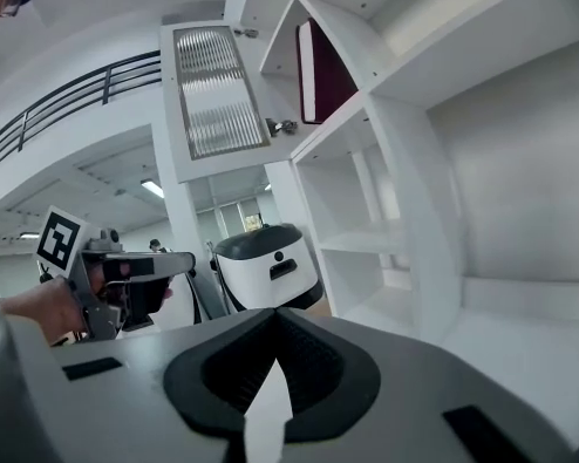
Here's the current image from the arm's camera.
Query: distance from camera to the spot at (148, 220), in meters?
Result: about 3.800 meters
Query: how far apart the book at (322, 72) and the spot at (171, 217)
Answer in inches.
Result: about 61.2 inches
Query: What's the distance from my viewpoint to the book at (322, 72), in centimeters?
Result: about 26.5 centimeters
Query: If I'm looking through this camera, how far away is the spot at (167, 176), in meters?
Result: about 1.332 meters
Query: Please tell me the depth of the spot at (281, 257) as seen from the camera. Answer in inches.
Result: about 37.3 inches
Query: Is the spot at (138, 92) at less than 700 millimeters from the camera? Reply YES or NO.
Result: NO
